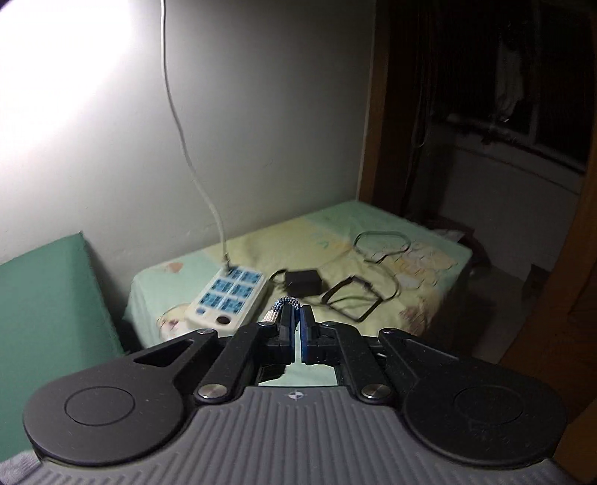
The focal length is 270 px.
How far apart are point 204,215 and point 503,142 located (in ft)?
6.434

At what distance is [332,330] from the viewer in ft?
0.333

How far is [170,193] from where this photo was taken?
1.852 feet

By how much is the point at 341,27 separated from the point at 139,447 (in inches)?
38.24

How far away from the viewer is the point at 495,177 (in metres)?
1.596

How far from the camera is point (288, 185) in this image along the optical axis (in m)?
0.796

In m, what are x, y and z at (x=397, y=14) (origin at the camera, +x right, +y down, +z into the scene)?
(0.367, -0.838, 0.717)

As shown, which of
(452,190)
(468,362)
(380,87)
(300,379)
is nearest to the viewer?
(468,362)

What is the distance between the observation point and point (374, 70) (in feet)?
2.748

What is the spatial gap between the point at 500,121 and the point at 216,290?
6.471 feet

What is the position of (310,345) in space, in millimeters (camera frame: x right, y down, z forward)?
(5, 37, 96)

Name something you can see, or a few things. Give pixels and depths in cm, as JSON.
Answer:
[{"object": "pale sheet", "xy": [336, 254], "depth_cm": 67.0}, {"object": "power strip", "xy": [228, 295], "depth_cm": 46.2}, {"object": "adapter", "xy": [302, 282], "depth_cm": 51.3}]

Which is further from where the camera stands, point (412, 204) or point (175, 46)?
point (412, 204)

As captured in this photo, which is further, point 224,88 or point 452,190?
point 452,190

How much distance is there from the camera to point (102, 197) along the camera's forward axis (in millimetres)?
454

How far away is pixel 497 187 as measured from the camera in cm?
160.9

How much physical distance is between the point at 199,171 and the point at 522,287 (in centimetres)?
216.0

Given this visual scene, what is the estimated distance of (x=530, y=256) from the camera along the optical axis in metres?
1.556
